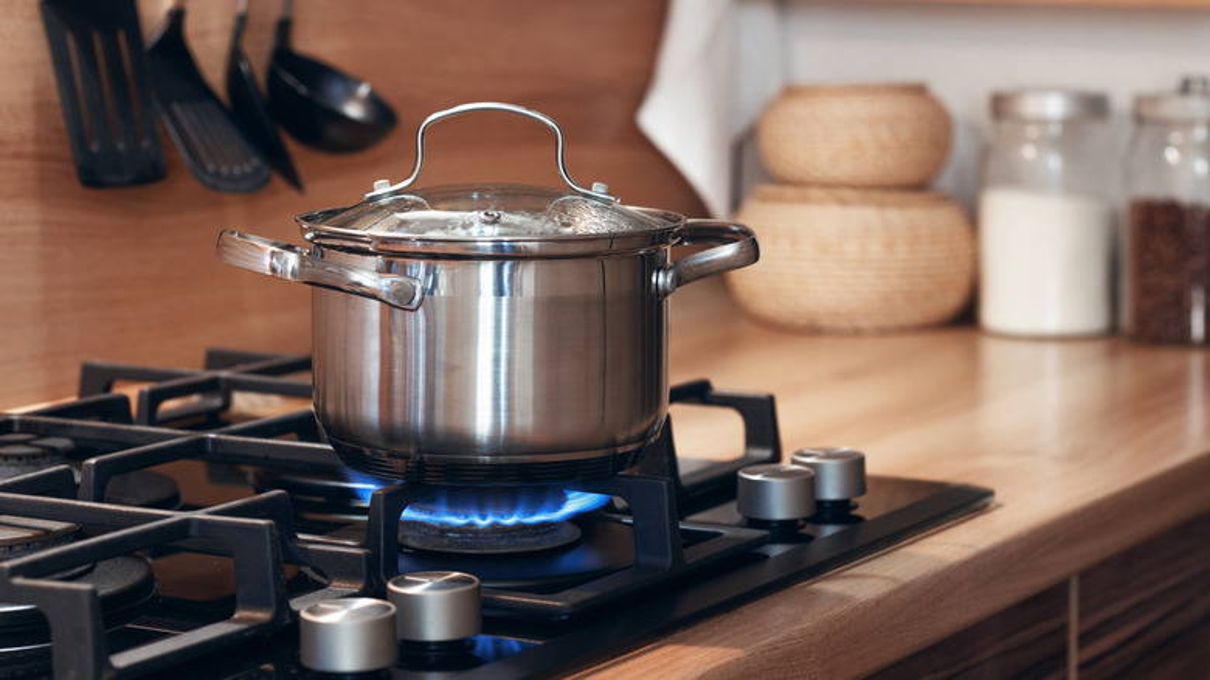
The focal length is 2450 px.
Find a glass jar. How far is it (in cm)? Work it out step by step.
Pixel: (1047, 215)
Endpoints: (1044, 336), (1047, 90)
Size in pixels = √((1047 − 1044)² + (336 − 90)²) = 246 px
Real size ≈ 19.8 cm
Depth = focal length × real size ÷ size in pixels = 2450 × 19.8 ÷ 246 = 197.2 cm
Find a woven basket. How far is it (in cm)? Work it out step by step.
Pixel: (853, 260)
Endpoints: (726, 275), (974, 260)
Size in pixels = √((974 − 726)² + (275 − 260)²) = 248 px
Real size ≈ 20.5 cm
Depth = focal length × real size ÷ size in pixels = 2450 × 20.5 ÷ 248 = 202.5 cm
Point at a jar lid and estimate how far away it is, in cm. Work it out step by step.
Pixel: (1049, 104)
Endpoints: (992, 104), (1108, 104)
Size in pixels = 1108 − 992 = 116 px
Real size ≈ 9.3 cm
Depth = focal length × real size ÷ size in pixels = 2450 × 9.3 ÷ 116 = 196.4 cm
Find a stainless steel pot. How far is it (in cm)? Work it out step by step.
Pixel: (492, 323)
Endpoints: (222, 258), (753, 258)
Size in pixels = 753 − 222 = 531 px
Real size ≈ 25.7 cm
Depth = focal length × real size ÷ size in pixels = 2450 × 25.7 ÷ 531 = 118.6 cm
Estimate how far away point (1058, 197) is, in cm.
197.4
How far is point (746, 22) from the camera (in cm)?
224.5
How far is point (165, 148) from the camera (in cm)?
165.7
